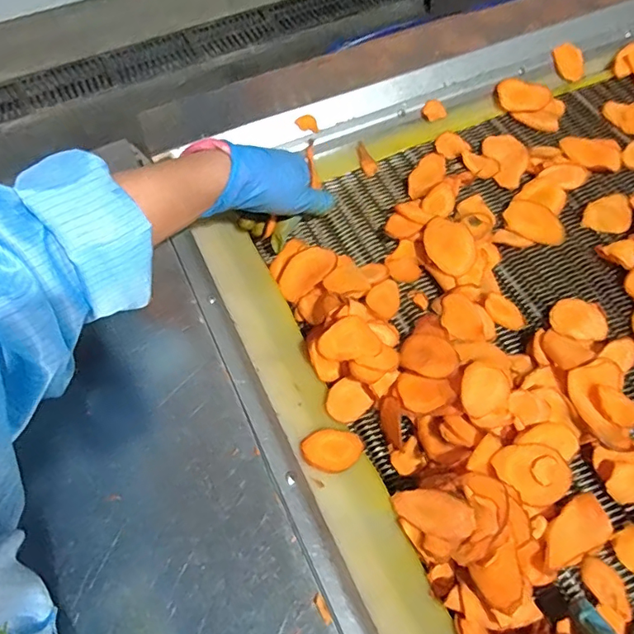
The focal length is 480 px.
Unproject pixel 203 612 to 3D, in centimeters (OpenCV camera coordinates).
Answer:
(-7.2, 18.7, 30.5)

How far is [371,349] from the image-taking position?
0.41 meters

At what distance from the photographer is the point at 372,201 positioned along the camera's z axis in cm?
51.7

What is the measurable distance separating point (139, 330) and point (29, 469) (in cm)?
12.6

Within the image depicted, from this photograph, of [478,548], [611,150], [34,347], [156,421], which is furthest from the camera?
[611,150]

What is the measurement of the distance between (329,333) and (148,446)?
0.16m

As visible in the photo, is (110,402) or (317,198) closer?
(110,402)

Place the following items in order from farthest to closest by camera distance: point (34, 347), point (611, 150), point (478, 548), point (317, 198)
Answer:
point (611, 150), point (317, 198), point (478, 548), point (34, 347)

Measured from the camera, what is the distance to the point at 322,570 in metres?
0.31

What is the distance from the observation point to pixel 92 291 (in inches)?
12.91

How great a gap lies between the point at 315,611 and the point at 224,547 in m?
0.07

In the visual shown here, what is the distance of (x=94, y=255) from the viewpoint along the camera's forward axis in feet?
1.04

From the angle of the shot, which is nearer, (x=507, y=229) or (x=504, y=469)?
(x=504, y=469)

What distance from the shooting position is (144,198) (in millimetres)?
348

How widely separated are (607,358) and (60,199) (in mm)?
434

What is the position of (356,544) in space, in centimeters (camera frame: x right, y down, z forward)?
(2.7, 15.9, 33.6)

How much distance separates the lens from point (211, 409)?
0.36 meters

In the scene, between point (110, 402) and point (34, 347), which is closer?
point (34, 347)

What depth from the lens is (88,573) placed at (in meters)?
0.32

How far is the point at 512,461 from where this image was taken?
37.3 centimetres

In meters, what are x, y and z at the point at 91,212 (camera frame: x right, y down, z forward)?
(-0.145, -0.067, 0.311)

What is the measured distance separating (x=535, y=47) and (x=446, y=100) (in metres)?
0.13

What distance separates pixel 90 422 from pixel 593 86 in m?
0.66
